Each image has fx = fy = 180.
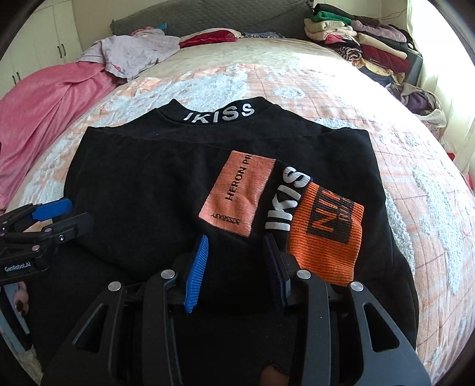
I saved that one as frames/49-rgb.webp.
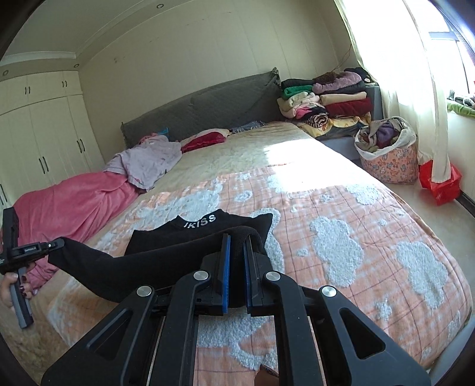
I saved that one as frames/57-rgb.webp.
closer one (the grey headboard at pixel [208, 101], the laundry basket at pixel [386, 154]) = The laundry basket
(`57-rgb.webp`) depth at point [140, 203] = 792 mm
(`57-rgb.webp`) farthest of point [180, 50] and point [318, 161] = Point [180, 50]
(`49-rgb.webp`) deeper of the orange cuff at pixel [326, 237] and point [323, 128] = Point [323, 128]
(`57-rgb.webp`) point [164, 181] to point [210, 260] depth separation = 916 mm
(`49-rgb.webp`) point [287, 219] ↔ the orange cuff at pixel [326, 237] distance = 28 mm
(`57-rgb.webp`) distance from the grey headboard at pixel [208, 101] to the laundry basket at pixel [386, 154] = 1892 mm
